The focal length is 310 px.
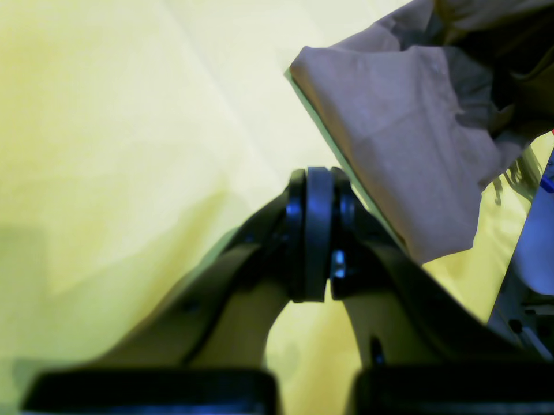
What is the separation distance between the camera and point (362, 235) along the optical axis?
0.276 feet

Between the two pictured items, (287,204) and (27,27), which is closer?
(287,204)

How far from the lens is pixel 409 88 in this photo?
242mm

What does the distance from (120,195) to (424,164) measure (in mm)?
199

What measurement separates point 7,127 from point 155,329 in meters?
0.118

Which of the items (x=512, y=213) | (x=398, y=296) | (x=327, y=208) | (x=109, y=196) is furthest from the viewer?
(x=512, y=213)

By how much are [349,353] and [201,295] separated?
5.32 inches

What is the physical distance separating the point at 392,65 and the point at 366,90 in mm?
43

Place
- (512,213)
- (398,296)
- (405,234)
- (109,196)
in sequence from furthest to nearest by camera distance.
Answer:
(512,213), (405,234), (109,196), (398,296)

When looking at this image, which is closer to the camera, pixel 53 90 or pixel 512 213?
pixel 53 90

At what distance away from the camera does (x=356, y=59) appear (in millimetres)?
223

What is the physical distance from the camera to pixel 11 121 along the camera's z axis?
0.132m

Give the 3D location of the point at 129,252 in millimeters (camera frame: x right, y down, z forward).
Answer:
(-60, 19, 137)

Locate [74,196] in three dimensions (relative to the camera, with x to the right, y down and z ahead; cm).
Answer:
(-7.9, -0.4, 13.3)

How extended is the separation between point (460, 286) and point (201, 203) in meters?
0.212

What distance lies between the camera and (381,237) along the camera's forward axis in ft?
0.273

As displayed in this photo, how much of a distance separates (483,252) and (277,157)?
0.713 feet

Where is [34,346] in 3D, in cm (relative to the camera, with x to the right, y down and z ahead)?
(-8.2, 4.8, 11.6)

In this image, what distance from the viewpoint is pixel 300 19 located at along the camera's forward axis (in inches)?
9.32

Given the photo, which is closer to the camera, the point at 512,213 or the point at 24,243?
the point at 24,243

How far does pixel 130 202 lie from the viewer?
143mm

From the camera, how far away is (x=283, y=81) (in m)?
0.209

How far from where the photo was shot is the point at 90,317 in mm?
125
